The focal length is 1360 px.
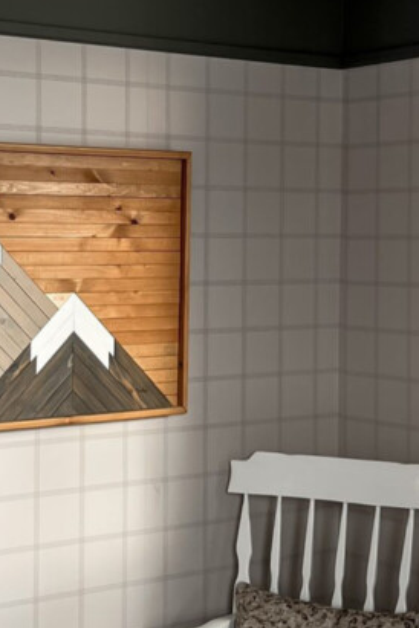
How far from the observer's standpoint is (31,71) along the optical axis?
336cm

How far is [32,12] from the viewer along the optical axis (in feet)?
11.0

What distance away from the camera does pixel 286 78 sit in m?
3.86

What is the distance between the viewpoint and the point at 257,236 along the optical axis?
381cm

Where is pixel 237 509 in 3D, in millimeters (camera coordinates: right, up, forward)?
(79, -548, 3799)

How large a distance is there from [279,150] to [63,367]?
92 cm

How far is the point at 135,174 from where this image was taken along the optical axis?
11.6 feet

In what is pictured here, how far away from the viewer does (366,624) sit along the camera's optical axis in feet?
11.2

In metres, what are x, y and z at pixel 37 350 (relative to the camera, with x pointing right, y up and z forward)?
(-0.43, -0.09, 3.39)

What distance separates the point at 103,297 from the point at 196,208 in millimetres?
385

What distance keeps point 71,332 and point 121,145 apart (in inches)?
19.8

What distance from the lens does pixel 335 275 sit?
13.1 ft

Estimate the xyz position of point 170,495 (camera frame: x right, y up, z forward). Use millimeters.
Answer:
(-105, -491, 3660)

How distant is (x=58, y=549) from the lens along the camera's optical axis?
344cm

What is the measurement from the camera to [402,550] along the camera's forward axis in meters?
3.63

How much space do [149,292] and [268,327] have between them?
0.42 meters

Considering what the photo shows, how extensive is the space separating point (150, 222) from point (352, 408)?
2.84 ft

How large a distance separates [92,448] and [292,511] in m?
0.69
